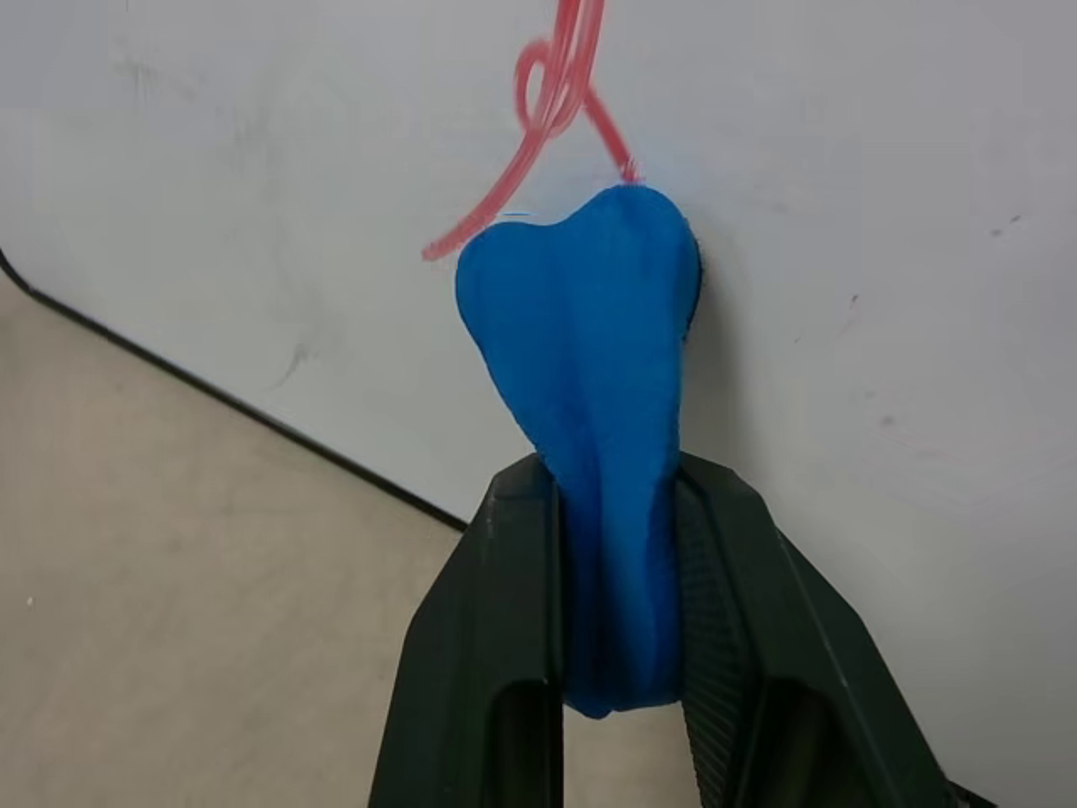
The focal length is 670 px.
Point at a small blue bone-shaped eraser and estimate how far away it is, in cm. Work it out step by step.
Pixel: (578, 307)
Opposite edges: (562, 221), (681, 656)
Size in the image = sqrt((681 - 562)**2 + (656 - 221)**2) = 451 px
Real size ~ 5.9 cm
Depth = focal length * real size / size in the image = 670 * 5.9 / 451 = 8.8 cm
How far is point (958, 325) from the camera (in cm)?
8.9
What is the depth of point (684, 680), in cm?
7.8
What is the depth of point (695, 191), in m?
0.096
